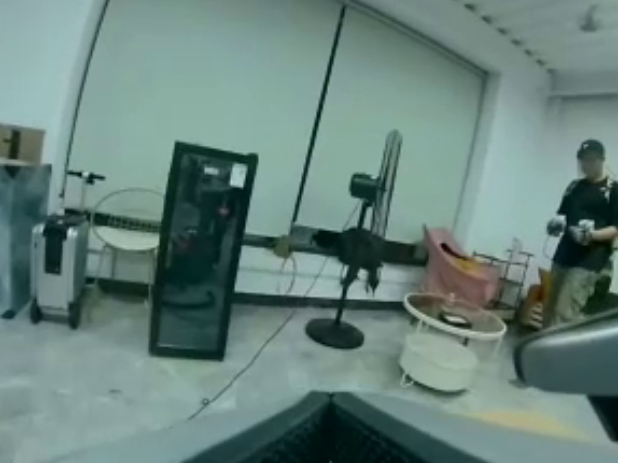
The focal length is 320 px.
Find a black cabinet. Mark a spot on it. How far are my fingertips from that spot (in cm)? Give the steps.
Where the fingertips would meet: pixel (349, 382), depth ~ 11.0 cm
Black cabinet: pixel (203, 250), depth ~ 149.3 cm
Ahead = object depth - fingertip depth = 149.3 - 11.0 = 138.3 cm
Right of the fingertips ~ -59.9 cm
Down from the fingertips ~ 3.2 cm
Distance = sqrt(ahead**2 + right**2 + down**2) = sqrt(138.3**2 + (-59.9)**2 + 3.2**2) = 150.7 cm
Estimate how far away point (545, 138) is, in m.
3.466
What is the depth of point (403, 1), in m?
2.391
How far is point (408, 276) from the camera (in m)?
3.031
